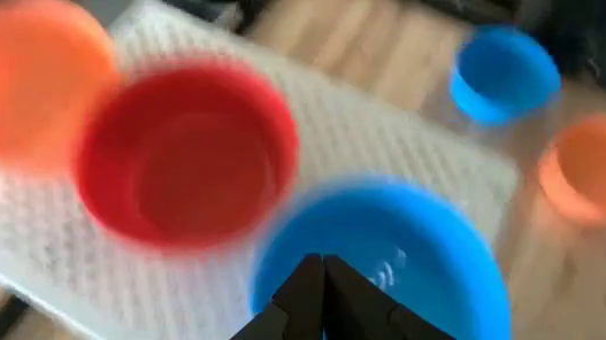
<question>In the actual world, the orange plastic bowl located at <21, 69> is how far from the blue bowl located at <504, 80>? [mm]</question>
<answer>494 mm</answer>
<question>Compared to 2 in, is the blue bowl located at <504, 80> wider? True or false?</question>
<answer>True</answer>
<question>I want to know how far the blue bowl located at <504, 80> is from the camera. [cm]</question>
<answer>45.6 cm</answer>
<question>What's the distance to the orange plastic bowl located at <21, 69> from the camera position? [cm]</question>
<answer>24.7 cm</answer>
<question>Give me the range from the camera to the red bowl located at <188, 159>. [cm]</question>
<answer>25.0 cm</answer>
